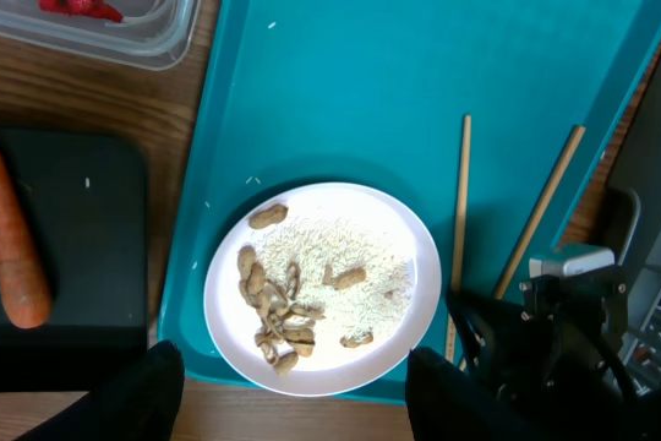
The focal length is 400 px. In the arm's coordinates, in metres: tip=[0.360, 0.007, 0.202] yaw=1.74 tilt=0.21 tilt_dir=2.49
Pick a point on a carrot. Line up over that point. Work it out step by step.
Carrot: at (27, 300)
Where the gripper would land: (250, 181)
Offset right in the picture ≈ -0.155 m
Offset up in the picture ≈ -0.073 m
Picture right, in the arm's axes = (cos(yaw), sin(yaw)) = (cos(1.74), sin(1.74)) = (-0.168, 0.986)
Picture up, in the arm's axes = (-sin(yaw), cos(yaw)) = (-0.986, -0.168)
Move = offset right × picture right + offset up × picture up = -0.155 × (-0.168, 0.986) + (-0.073) × (-0.986, -0.168) = (0.098, -0.141) m
Target = tip + move = (0.360, 0.007) + (0.098, -0.141) = (0.458, -0.134) m
Distance to move = √(0.098² + (-0.141)²) = 0.172 m
Lined up already (within 0.02 m)? 0.172 ≥ 0.02, so no
